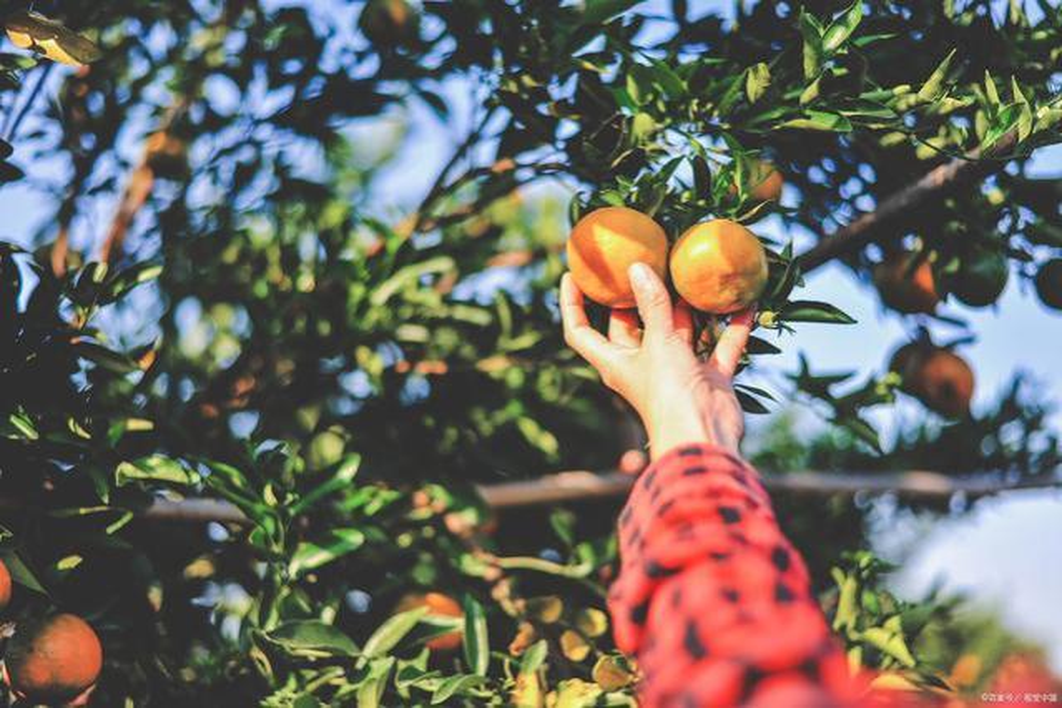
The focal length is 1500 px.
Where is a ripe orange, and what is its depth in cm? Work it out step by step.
Position in the image: (614, 253)
Endpoints: (579, 288), (650, 218)
Span in the image = sqrt((650 - 579)^2 + (288 - 218)^2) = 100 px
True span ≈ 6.3 cm
Distance = focal length * true span / span in the image = 1500 * 6.3 / 100 = 94.5 cm
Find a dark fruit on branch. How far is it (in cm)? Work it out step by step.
Position in the image: (934, 378)
Endpoints: (896, 351), (969, 403)
Span in the image = sqrt((969 - 896)^2 + (403 - 351)^2) = 90 px
True span ≈ 7.2 cm
Distance = focal length * true span / span in the image = 1500 * 7.2 / 90 = 120.0 cm
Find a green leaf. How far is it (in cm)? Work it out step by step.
Position in the image: (311, 639)
Endpoints: (263, 632), (356, 645)
Span in the image = sqrt((356 - 263)^2 + (645 - 632)^2) = 94 px
True span ≈ 6.6 cm
Distance = focal length * true span / span in the image = 1500 * 6.6 / 94 = 105.3 cm
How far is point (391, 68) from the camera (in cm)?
126.4
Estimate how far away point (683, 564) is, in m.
0.771
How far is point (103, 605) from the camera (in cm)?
108.0
